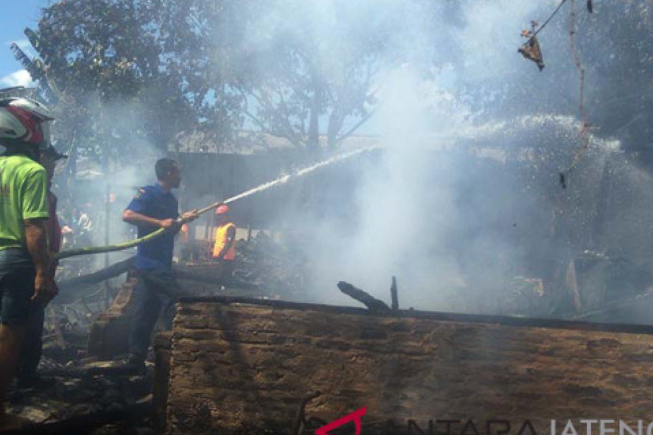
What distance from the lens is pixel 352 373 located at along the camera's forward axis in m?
3.09

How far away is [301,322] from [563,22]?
1517 cm

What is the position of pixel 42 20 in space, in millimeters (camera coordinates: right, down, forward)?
(-8606, -5969, 16389)

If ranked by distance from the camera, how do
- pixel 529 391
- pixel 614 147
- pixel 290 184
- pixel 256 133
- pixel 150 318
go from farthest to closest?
pixel 256 133 > pixel 290 184 > pixel 614 147 > pixel 150 318 > pixel 529 391

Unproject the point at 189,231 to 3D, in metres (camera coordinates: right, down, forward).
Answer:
(-4.25, 0.44, 16.96)

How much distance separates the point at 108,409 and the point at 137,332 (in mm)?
1477

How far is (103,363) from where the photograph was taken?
485 cm

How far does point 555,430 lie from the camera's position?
2.97 metres

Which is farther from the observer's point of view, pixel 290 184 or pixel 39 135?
pixel 290 184

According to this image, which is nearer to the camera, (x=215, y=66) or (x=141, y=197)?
(x=141, y=197)

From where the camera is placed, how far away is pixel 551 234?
13710 millimetres

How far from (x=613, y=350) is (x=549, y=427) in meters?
0.52

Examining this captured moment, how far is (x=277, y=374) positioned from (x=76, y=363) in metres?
2.88

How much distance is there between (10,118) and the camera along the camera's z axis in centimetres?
338

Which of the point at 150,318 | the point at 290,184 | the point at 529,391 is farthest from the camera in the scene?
the point at 290,184

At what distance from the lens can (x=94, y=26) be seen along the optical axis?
16178mm

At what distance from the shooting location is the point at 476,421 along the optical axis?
3.03m

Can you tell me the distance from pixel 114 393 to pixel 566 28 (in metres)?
15.5

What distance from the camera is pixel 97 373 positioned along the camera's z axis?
4478mm

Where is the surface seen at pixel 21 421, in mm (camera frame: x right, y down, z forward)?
(-1803, 1208, 3215)

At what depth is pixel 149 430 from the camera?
328cm

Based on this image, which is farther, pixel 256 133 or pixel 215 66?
pixel 256 133

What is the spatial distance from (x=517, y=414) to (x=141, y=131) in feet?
52.9
